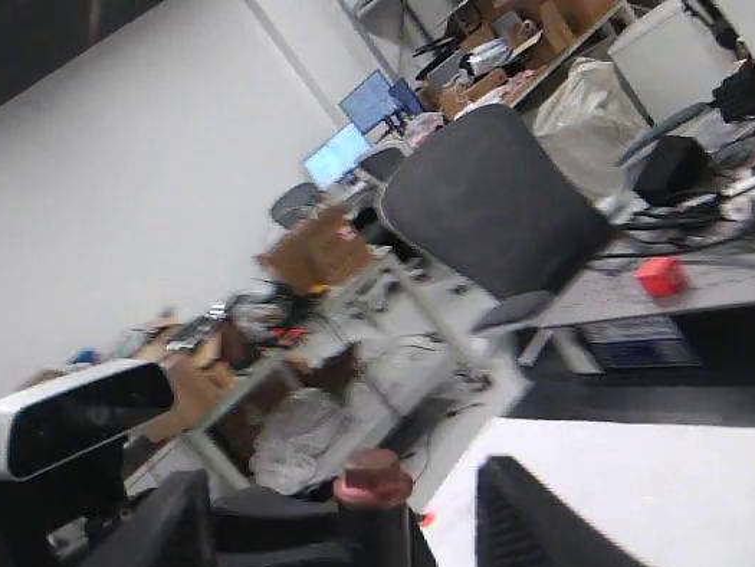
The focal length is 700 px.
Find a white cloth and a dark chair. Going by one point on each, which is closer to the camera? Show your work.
White cloth: at (676, 491), depth: about 56.2 cm
Dark chair: at (491, 207), depth: about 147.5 cm
Compare the depths: 56.2 < 147.5
Closer: white cloth
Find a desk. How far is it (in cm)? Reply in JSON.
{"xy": [696, 297], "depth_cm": 66.4}
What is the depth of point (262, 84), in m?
3.29
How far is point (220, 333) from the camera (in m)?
2.24
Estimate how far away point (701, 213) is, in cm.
74.3
